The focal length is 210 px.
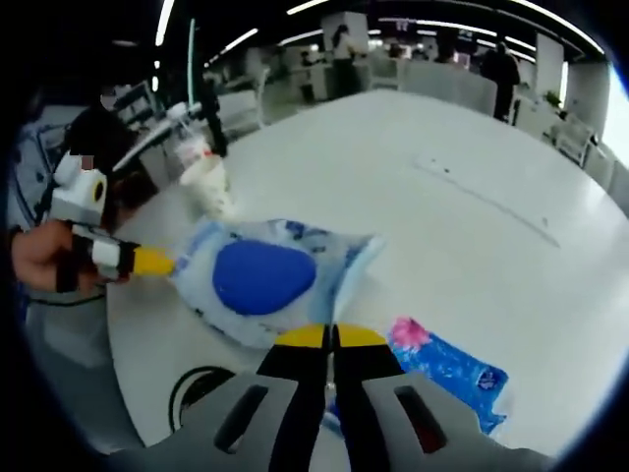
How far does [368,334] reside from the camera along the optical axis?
0.086 m

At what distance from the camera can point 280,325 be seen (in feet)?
0.499

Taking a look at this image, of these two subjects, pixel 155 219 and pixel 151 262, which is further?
pixel 155 219

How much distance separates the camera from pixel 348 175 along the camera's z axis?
30.8 cm

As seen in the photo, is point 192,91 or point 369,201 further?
point 192,91

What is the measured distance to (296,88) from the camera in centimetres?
371.9

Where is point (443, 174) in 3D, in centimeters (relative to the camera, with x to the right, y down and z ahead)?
(19.0, -8.9, 28.3)

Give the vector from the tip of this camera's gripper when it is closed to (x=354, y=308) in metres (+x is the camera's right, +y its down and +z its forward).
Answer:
(0.015, 0.012, 0.044)

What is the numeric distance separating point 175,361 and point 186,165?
0.264 metres

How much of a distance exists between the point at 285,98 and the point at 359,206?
462.1cm

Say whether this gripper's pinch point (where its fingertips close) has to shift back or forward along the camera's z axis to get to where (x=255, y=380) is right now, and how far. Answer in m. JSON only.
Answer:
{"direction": "back", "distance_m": 0.075}

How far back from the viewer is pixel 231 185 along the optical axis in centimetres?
34.7

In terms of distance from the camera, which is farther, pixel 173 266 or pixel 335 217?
pixel 335 217

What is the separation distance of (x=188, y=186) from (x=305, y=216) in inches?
6.15

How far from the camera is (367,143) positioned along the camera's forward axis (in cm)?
37.8

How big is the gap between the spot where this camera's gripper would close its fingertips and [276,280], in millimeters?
67

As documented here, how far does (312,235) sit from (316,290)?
5.6cm

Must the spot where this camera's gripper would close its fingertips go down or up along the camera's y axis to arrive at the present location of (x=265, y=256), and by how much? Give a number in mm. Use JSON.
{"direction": "up", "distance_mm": 32}

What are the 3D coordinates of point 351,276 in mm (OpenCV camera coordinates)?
(19, 32, 144)

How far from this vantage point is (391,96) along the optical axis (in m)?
0.677

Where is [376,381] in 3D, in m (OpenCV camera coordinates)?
(0.017, 0.049, 0.053)

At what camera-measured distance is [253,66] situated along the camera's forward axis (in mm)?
3265

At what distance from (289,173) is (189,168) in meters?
0.164

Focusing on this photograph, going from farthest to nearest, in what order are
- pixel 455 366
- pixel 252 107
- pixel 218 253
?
1. pixel 252 107
2. pixel 218 253
3. pixel 455 366

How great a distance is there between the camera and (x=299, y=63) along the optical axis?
3.279m

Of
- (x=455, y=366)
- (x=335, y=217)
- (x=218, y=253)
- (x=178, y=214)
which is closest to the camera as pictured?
(x=455, y=366)

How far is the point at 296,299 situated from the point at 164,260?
0.140 metres
